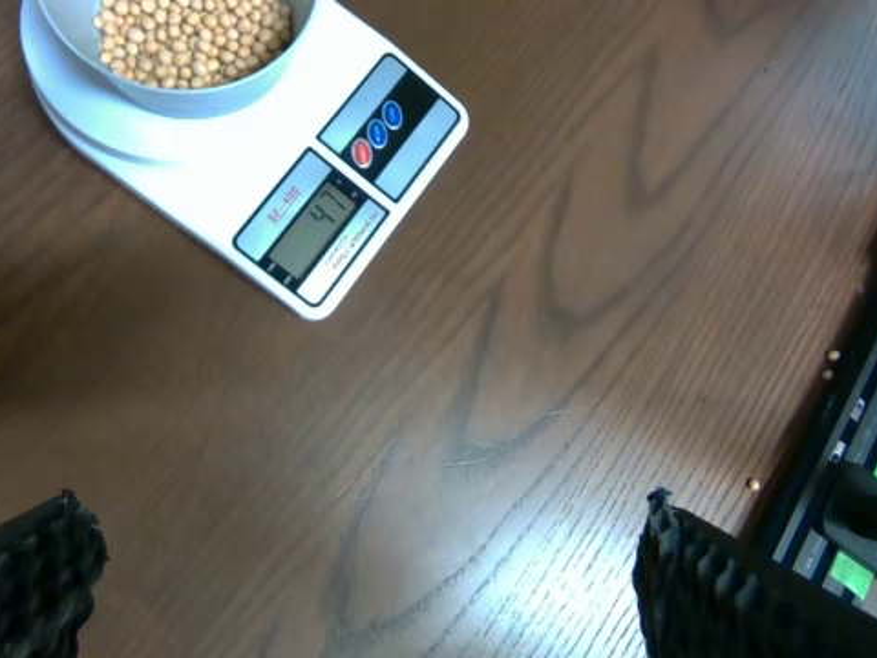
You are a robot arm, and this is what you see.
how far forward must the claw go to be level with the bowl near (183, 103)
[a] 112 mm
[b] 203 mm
b
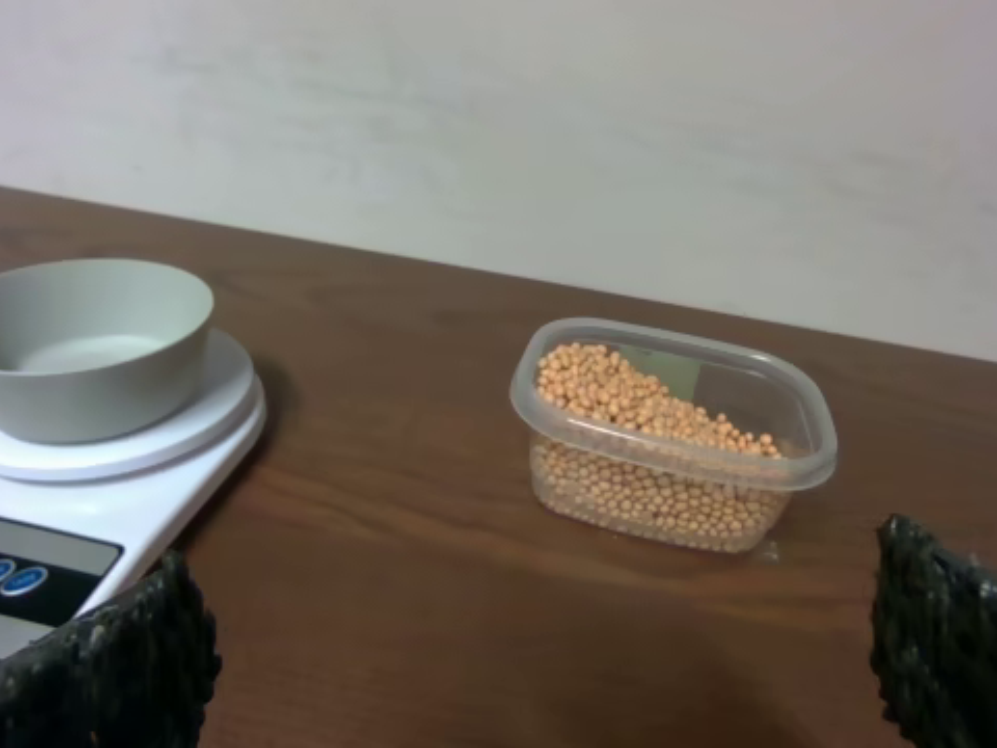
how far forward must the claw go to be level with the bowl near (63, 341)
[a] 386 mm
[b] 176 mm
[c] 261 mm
c
